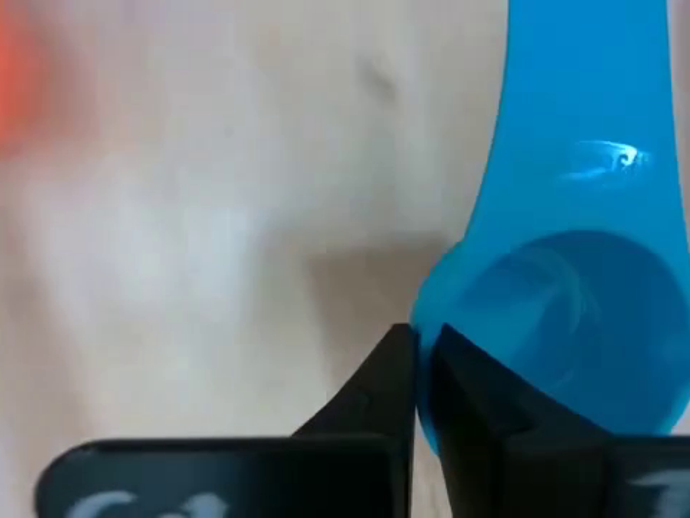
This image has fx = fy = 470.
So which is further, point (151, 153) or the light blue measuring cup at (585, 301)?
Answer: Point (151, 153)
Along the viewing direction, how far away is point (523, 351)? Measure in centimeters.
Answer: 13.1 cm
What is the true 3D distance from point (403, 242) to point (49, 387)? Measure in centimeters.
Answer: 13.7 cm
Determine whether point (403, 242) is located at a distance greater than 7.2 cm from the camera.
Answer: Yes
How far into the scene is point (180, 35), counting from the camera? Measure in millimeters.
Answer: 151 mm
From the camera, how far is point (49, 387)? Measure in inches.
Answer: 6.8 in
